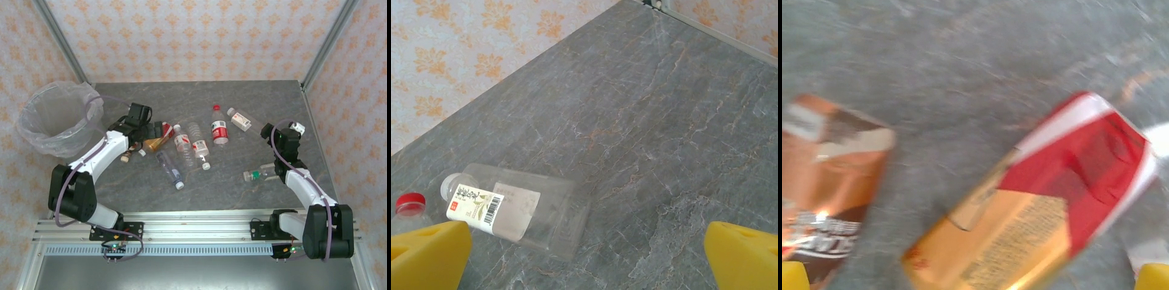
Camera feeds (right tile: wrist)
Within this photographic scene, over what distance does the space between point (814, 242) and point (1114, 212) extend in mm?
149

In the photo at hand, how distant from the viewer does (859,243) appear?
207 millimetres

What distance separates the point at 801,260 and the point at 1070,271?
162mm

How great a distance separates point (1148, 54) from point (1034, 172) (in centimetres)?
16.3

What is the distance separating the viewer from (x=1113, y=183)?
0.17 meters

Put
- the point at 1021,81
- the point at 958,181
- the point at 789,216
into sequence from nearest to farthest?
the point at 789,216 < the point at 958,181 < the point at 1021,81

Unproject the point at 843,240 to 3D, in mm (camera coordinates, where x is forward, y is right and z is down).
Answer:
(170, -70, 51)

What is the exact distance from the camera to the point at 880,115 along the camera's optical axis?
0.742ft

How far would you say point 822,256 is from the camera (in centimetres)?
16.2

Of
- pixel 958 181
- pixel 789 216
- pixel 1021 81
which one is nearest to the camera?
pixel 789 216

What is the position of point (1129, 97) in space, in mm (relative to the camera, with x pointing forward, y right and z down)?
(249, 114, -35)

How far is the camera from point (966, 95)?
0.774 feet

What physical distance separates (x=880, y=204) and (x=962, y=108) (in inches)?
3.40

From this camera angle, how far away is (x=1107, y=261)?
0.22 meters

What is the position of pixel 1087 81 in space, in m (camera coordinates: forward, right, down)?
(0.249, 0.083, -0.048)

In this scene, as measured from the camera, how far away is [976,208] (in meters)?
0.16

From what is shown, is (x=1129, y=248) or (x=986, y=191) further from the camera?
(x=1129, y=248)

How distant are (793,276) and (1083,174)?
132mm

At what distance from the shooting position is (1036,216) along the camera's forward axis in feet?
0.52

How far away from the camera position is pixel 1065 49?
0.827 feet

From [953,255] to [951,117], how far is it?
0.346ft

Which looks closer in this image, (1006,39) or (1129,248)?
(1129,248)

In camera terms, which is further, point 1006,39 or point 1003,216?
point 1006,39
